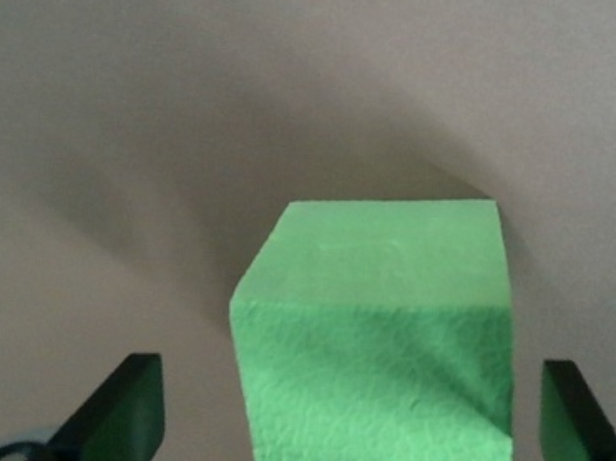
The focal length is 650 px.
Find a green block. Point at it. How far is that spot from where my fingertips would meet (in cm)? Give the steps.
Where the fingertips would meet: pixel (353, 392), depth ~ 16.4 cm
Green block: pixel (372, 304), depth ~ 12.9 cm
Forward = object depth - fingertip depth = 12.9 - 16.4 = -3.5 cm
Right of the fingertips ~ 0.6 cm
Down from the fingertips ~ -3.1 cm
Distance = sqrt(forward**2 + right**2 + down**2) = sqrt((-3.5)**2 + 0.6**2 + (-3.1)**2) = 4.7 cm
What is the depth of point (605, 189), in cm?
17.8
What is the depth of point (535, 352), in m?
0.20
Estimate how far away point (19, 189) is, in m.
0.20
